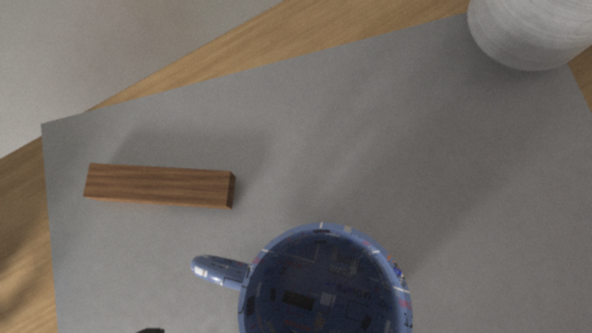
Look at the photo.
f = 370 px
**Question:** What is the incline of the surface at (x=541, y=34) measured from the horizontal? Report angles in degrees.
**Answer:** 89 deg.

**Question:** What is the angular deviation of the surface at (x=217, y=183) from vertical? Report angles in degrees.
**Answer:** 90 deg.

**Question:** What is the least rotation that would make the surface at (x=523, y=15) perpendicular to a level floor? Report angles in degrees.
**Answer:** 1 deg.

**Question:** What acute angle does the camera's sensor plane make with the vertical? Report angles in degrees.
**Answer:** 76 deg.

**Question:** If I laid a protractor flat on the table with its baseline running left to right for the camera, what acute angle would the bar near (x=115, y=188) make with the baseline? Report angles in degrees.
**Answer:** 4 deg.

